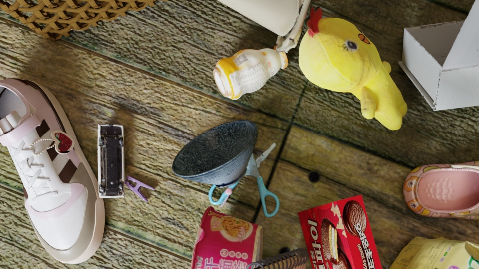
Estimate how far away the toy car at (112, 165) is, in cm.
70.1
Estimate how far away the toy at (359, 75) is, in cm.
65.6
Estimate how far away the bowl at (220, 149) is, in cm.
66.6
